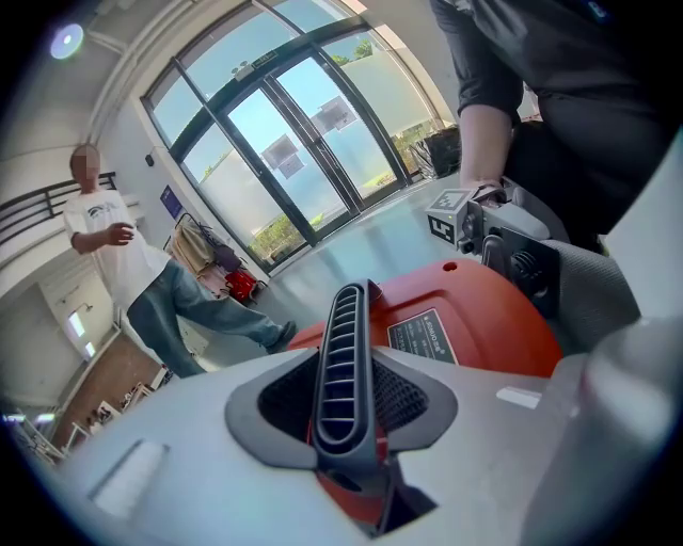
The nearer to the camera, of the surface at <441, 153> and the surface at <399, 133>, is the surface at <441, 153>.
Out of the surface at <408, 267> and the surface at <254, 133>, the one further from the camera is the surface at <254, 133>.
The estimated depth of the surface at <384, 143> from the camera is 1.79 m.
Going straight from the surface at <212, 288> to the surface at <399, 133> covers 3.28 m.
